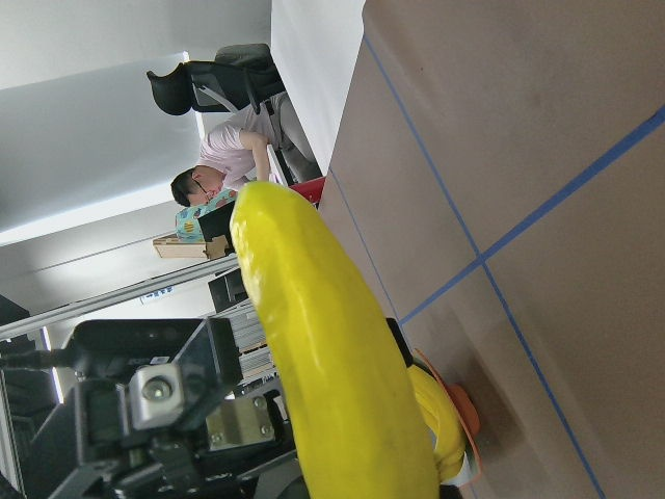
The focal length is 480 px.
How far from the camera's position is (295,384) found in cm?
14.6

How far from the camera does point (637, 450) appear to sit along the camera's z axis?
1.573 ft

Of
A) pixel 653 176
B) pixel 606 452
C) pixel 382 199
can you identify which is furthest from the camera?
pixel 382 199

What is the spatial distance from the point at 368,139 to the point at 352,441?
77.4cm

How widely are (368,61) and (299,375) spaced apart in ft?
2.330

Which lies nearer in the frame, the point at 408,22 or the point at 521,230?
the point at 521,230

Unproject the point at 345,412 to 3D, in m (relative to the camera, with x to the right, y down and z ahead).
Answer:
(0.004, 0.046, 0.134)

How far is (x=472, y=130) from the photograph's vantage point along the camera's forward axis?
1.862 ft

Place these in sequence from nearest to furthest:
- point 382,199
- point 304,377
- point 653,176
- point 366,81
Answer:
1. point 304,377
2. point 653,176
3. point 366,81
4. point 382,199

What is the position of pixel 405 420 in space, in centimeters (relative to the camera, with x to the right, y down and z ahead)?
(2.1, 5.1, 14.1)

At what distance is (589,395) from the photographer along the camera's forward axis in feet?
1.710

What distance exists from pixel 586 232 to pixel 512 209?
0.333ft

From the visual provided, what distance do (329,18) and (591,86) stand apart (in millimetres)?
836

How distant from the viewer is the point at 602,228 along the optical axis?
0.435 m

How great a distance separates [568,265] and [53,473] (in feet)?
1.536

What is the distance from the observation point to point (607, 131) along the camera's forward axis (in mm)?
398

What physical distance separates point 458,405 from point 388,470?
70.4cm

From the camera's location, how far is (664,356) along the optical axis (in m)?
0.415

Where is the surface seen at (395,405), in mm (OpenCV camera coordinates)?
(18, 46, 141)

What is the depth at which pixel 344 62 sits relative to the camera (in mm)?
1098

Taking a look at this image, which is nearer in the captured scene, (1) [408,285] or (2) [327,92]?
(1) [408,285]

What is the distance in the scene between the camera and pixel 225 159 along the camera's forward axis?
2.540 m

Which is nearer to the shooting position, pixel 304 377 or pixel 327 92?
pixel 304 377
